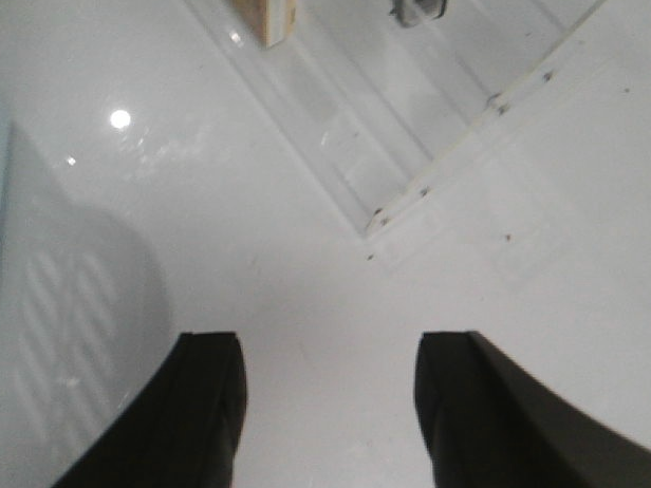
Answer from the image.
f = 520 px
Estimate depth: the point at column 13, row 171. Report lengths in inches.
12.3
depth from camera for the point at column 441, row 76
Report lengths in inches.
14.1
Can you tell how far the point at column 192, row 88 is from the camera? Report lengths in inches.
13.3
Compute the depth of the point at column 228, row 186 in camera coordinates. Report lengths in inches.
12.7
